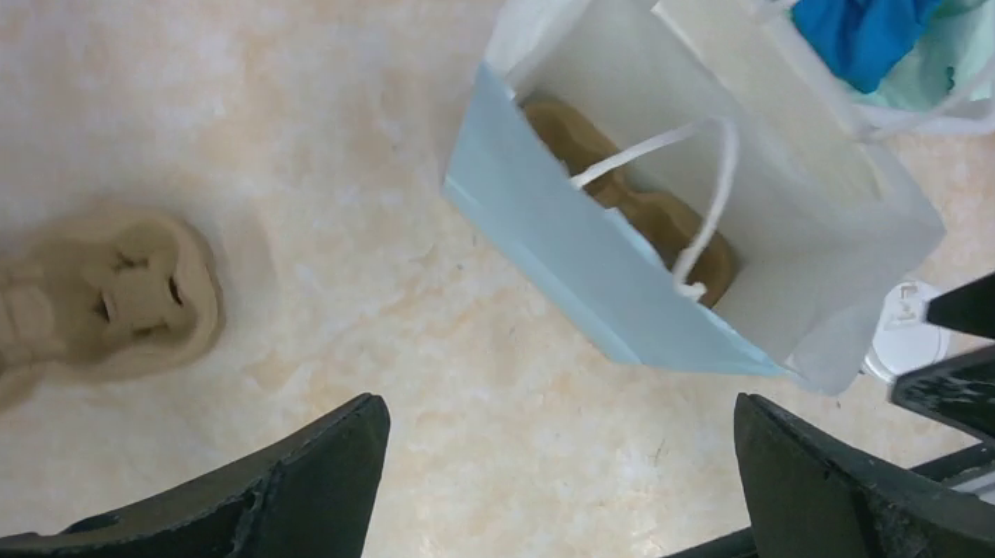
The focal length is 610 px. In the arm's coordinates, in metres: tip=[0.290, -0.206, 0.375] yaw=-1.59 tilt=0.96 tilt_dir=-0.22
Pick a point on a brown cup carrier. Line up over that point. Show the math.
Brown cup carrier: at (96, 309)
Spot straight below the gripper: (437, 379)
Offset right in the image ≈ -0.230 m
Offset up in the image ≈ 0.049 m
Image right, in the arm's axes = (cos(yaw), sin(yaw)) = (cos(-1.59), sin(-1.59)) = (-0.019, -1.000)
Image up, in the arm's axes = (-sin(yaw), cos(yaw)) = (1.000, -0.019)
Move = offset right * image right + offset up * image up = -0.230 * (-0.019, -1.000) + 0.049 * (1.000, -0.019) = (0.053, 0.229) m
Goal = tip + move = (0.290, -0.206) + (0.053, 0.229) = (0.343, 0.023) m
Length of the move = sqrt(0.053^2 + 0.229^2) = 0.235 m
Lined up to begin with (within 0.02 m)? 0.235 >= 0.02, so no
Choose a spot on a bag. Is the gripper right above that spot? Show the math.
Bag: at (831, 222)
Spot straight below the gripper: (437, 379)
Offset right in the image ≈ 0.206 m
Offset up in the image ≈ 0.094 m
Image right, in the arm's axes = (cos(yaw), sin(yaw)) = (cos(-1.59), sin(-1.59)) = (-0.019, -1.000)
Image up, in the arm's axes = (-sin(yaw), cos(yaw)) = (1.000, -0.019)
Move = offset right * image right + offset up * image up = 0.206 * (-0.019, -1.000) + 0.094 * (1.000, -0.019) = (0.090, -0.208) m
Goal = tip + move = (0.290, -0.206) + (0.090, -0.208) = (0.380, -0.414) m
Length of the move = sqrt(0.090^2 + (-0.208)^2) = 0.227 m
Lined up (within 0.02 m)? 0.227 >= 0.02, so no
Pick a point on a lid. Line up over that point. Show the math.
Lid: at (910, 345)
Spot straight below the gripper: (437, 379)
Offset right in the image ≈ 0.360 m
Offset up in the image ≈ 0.027 m
Image right, in the arm's axes = (cos(yaw), sin(yaw)) = (cos(-1.59), sin(-1.59)) = (-0.019, -1.000)
Image up, in the arm's axes = (-sin(yaw), cos(yaw)) = (1.000, -0.019)
Move = offset right * image right + offset up * image up = 0.360 * (-0.019, -1.000) + 0.027 * (1.000, -0.019) = (0.020, -0.361) m
Goal = tip + move = (0.290, -0.206) + (0.020, -0.361) = (0.310, -0.567) m
Length of the move = sqrt(0.020^2 + (-0.361)^2) = 0.362 m
Lined up to begin with (within 0.02 m)? 0.362 >= 0.02, so no
